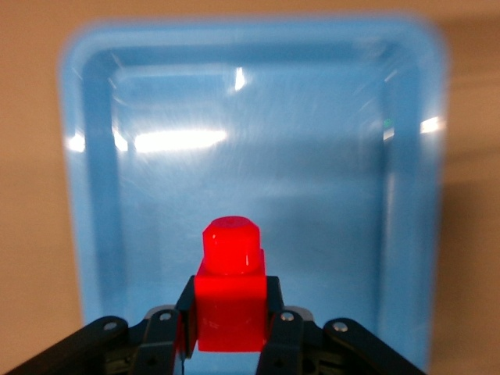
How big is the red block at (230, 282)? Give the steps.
Physical size ~ 5.9 cm
Edge pixels: (230, 216), (230, 351)
Apparent size = 351 - 216 = 135 px
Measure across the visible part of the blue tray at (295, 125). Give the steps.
Physical size ~ 26.9 cm
Edge pixels: (68, 171), (438, 194)
Apparent size = sqrt((438 - 68)**2 + (194 - 171)**2) = 371 px
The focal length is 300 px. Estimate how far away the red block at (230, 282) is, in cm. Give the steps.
Depth = focal length * physical size / apparent size = 300 * 5.9 / 135 = 13.1 cm
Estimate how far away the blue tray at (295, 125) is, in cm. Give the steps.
Depth = focal length * physical size / apparent size = 300 * 26.9 / 371 = 21.8 cm
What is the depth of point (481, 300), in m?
0.259
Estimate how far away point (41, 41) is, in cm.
23.3
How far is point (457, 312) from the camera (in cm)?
26.1
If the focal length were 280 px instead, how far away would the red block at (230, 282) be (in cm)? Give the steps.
Depth = focal length * physical size / apparent size = 280 * 5.9 / 135 = 12.2 cm
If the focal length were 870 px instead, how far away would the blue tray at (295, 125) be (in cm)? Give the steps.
Depth = focal length * physical size / apparent size = 870 * 26.9 / 371 = 63.1 cm
